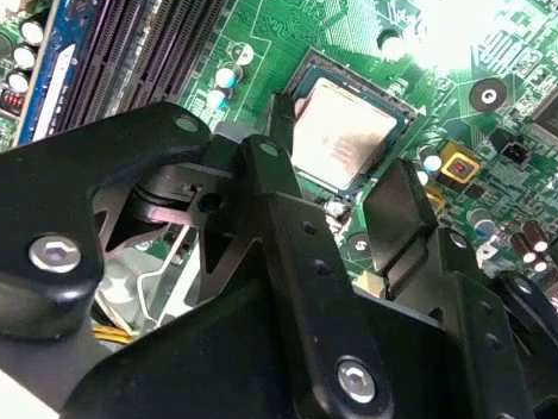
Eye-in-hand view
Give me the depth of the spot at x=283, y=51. Looks like 146 mm.
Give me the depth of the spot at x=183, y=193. Looks like 107 mm.
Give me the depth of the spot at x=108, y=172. Looks like 84 mm.
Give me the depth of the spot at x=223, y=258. Looks like 107 mm.
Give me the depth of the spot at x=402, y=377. Looks like 77 mm.
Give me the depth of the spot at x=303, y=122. Looks like 155 mm.
